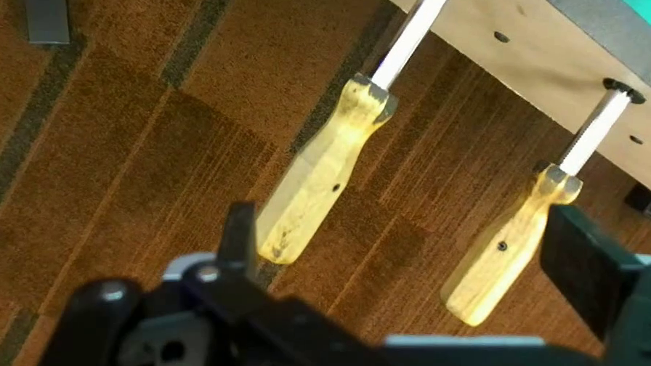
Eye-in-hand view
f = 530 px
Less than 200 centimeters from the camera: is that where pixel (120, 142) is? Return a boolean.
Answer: true
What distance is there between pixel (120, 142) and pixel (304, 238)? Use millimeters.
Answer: 850 millimeters
